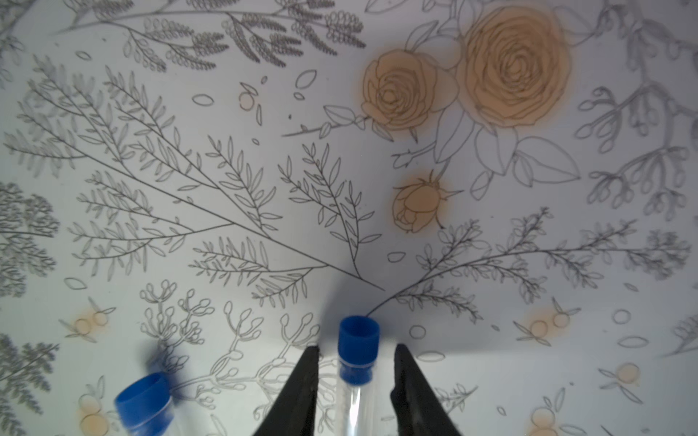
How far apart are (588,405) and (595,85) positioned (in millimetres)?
118

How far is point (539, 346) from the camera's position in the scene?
0.099 metres

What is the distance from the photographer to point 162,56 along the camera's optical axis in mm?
92

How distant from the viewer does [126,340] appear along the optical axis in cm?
10.4

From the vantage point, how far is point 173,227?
3.89 inches

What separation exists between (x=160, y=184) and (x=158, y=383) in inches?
2.94

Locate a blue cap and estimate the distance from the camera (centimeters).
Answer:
(358, 344), 8.9 centimeters

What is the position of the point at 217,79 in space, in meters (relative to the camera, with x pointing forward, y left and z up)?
(0.093, 0.051, 0.050)

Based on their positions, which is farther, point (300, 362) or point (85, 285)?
point (85, 285)

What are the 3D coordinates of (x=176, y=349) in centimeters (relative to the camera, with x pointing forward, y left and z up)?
(10.4, 7.5, -5.2)

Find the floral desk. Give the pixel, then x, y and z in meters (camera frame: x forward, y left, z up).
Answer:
[227, 150], at (0.095, 0.049, 0.025)

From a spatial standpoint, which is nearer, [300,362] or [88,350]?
[300,362]

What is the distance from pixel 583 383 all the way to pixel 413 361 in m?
0.078

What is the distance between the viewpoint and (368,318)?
10.0cm

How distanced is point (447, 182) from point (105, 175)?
0.135 meters

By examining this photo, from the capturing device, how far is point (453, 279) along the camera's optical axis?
0.097m

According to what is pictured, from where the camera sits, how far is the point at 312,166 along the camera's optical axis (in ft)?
0.310

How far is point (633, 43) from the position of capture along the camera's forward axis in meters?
0.087
